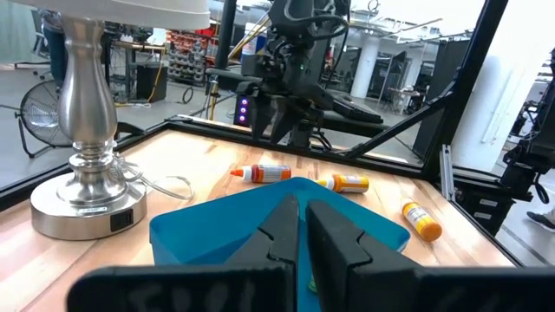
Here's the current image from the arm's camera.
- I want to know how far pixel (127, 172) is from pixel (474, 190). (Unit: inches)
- They're about 37in apart.
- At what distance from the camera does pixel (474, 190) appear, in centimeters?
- 85cm.
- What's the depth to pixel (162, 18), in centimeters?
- It's 28cm away.
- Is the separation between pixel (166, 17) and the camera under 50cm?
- Yes.
